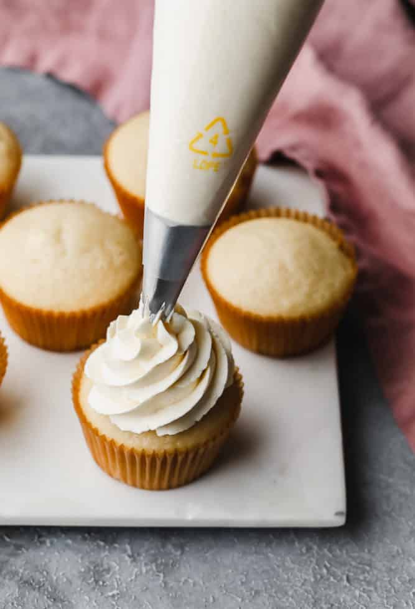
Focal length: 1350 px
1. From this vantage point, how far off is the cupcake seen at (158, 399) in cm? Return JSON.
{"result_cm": 56}
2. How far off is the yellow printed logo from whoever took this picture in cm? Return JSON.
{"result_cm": 48}
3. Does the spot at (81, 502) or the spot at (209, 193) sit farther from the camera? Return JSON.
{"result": "spot at (81, 502)"}
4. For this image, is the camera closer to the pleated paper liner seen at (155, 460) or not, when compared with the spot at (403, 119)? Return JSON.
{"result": true}
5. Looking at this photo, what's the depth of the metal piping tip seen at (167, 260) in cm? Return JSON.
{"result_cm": 51}
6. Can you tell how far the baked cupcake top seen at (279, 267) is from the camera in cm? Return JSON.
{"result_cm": 64}
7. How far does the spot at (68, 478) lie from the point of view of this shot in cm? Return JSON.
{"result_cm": 58}
